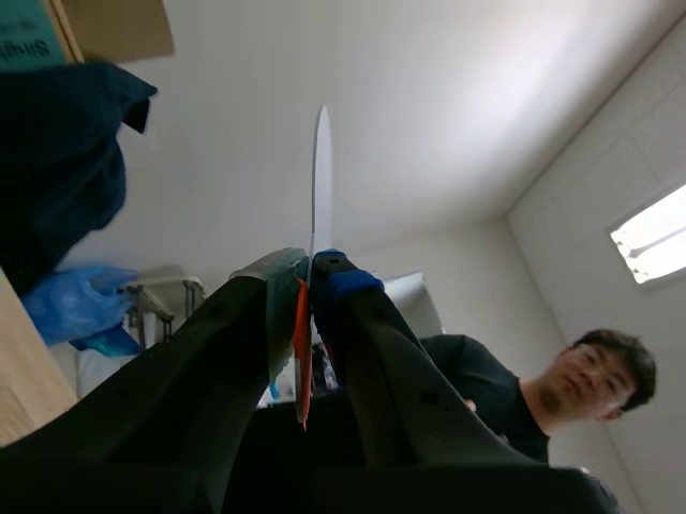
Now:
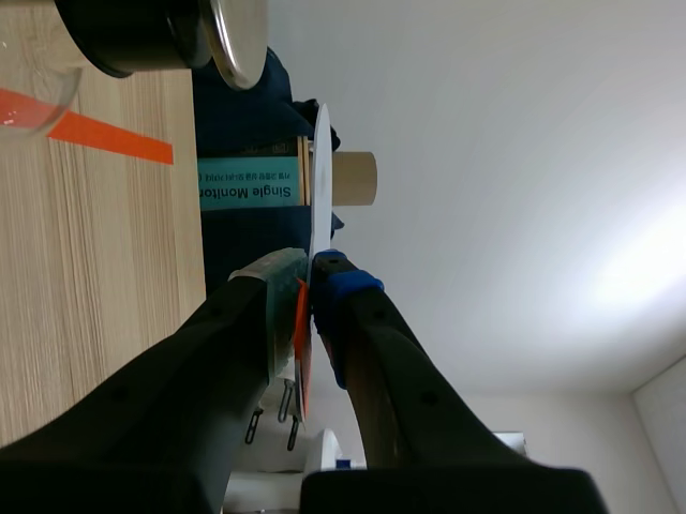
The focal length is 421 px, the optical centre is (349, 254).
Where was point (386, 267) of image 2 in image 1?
[251, 140]
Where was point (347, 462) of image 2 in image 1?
hidden
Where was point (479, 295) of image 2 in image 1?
[355, 151]
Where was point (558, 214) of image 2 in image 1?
[415, 49]
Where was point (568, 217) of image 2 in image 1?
[425, 51]
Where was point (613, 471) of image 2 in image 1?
[495, 284]
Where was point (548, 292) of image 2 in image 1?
[419, 136]
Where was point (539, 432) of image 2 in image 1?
[433, 268]
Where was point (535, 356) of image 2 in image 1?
[419, 201]
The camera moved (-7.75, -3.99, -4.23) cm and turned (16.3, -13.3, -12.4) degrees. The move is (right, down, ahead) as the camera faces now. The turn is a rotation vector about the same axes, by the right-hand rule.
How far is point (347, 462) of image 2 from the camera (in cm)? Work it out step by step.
Same point in image 1: hidden, so can't triangulate
Depth by eye ≈ 226.2 cm
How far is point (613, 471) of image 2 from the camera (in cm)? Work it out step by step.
Same point in image 1: (495, 284)
Lens distortion: small
Without the rotation = (495, 284) rotated by (-16.3, 13.3, 12.4) degrees = (607, 472)
Parallax in x = 607 - 613 = -6 px, too small to triangulate
Depth by eye ≈ 208.1 cm
